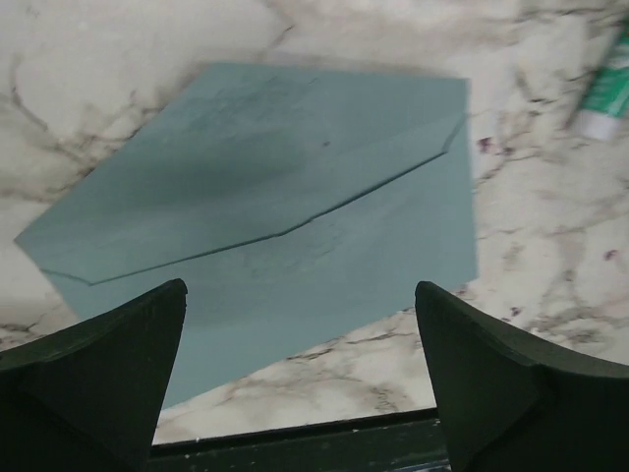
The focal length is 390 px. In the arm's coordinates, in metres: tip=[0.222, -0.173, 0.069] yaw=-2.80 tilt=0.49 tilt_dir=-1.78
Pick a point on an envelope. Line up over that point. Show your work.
Envelope: at (300, 192)
Where the gripper would land: (274, 229)
Error right in the picture ≈ 0.014 m
Error up in the picture ≈ 0.019 m
Picture right, in the arm's axes = (cos(yaw), sin(yaw)) = (cos(-2.80), sin(-2.80)) = (-0.942, -0.335)
Picture up, in the arm's axes = (-sin(yaw), cos(yaw)) = (0.335, -0.942)
Move = error right · picture right + error up · picture up = 0.014 · (-0.942, -0.335) + 0.019 · (0.335, -0.942) = (-0.007, -0.023) m
Goal = tip + move = (0.222, -0.173) + (-0.007, -0.023) = (0.215, -0.196) m
Distance to move = √((-0.007)² + (-0.023)²) = 0.024 m
Lined up before moving (within 0.02 m)? 0.024 ≥ 0.02, so no
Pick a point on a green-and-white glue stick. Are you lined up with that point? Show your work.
Green-and-white glue stick: at (605, 100)
Where the gripper would land: (274, 229)
Error right in the picture ≈ 0.172 m
Error up in the picture ≈ 0.060 m
Picture right, in the arm's axes = (cos(yaw), sin(yaw)) = (cos(-2.80), sin(-2.80)) = (-0.942, -0.335)
Picture up, in the arm's axes = (-sin(yaw), cos(yaw)) = (0.335, -0.942)
Move = error right · picture right + error up · picture up = 0.172 · (-0.942, -0.335) + 0.060 · (0.335, -0.942) = (-0.142, -0.114) m
Goal = tip + move = (0.222, -0.173) + (-0.142, -0.114) = (0.080, -0.287) m
Distance to move = √((-0.142)² + (-0.114)²) = 0.182 m
Lined up (within 0.02 m)? 0.182 ≥ 0.02, so no
